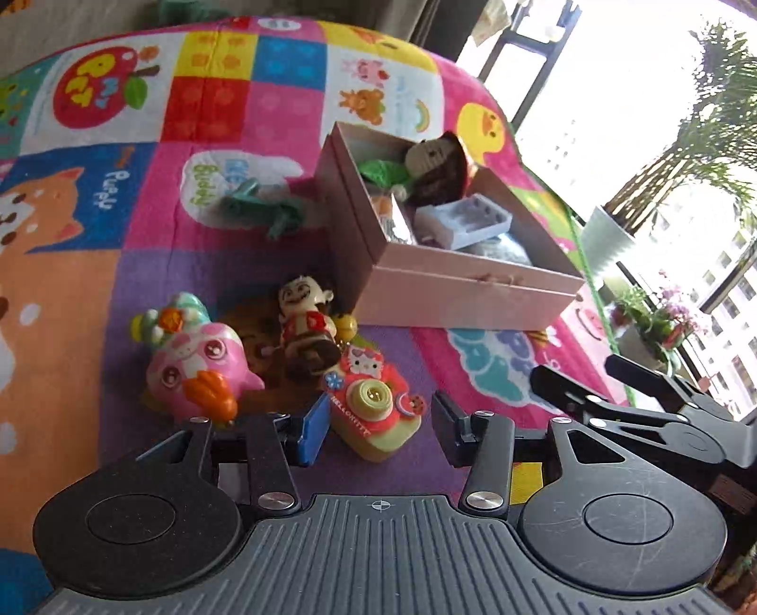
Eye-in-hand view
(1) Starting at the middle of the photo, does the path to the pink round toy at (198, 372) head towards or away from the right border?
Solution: away from
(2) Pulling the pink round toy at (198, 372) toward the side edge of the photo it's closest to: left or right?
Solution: left
